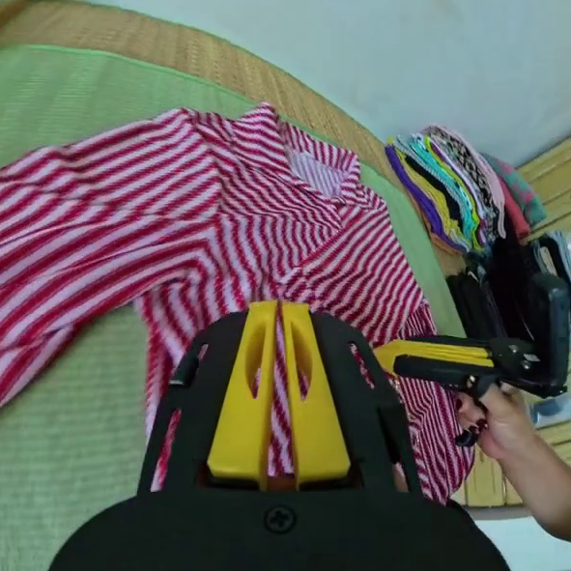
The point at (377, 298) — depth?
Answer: 396 mm
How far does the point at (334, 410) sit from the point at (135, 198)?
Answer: 243 mm
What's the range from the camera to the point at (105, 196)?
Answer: 203 mm
